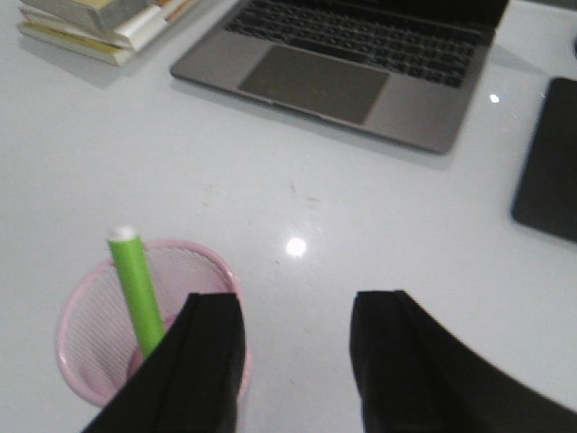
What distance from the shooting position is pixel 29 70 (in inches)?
19.65

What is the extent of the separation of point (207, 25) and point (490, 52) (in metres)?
0.330

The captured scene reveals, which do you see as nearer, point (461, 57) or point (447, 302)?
point (447, 302)

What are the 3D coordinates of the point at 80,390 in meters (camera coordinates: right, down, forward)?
(-0.106, 0.089, 0.233)

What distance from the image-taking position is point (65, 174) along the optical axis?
1.345 ft

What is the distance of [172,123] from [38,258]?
0.173 metres

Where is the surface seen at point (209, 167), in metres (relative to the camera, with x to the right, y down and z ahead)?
(-0.072, -0.045, 0.410)

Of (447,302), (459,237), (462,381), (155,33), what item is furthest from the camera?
(155,33)

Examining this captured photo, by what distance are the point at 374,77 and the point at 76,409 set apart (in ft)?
1.271

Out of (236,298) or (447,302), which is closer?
(236,298)

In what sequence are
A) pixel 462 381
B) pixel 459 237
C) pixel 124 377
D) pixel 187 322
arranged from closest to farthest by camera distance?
pixel 462 381 < pixel 187 322 < pixel 124 377 < pixel 459 237

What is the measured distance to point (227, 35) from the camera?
51.1 cm

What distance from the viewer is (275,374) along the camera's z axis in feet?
1.001

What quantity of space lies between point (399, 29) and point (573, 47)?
19.3 cm

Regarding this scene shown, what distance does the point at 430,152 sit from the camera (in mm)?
409

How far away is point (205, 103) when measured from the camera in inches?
18.08

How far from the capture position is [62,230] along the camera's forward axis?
37.5cm

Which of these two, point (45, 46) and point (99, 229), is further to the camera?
point (45, 46)

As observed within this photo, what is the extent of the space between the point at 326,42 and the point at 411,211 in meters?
0.233

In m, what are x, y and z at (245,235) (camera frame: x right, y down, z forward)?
(-0.036, 0.015, 0.368)

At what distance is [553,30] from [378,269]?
38.8 centimetres

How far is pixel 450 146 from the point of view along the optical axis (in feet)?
1.328

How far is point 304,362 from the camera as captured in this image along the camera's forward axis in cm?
30.9
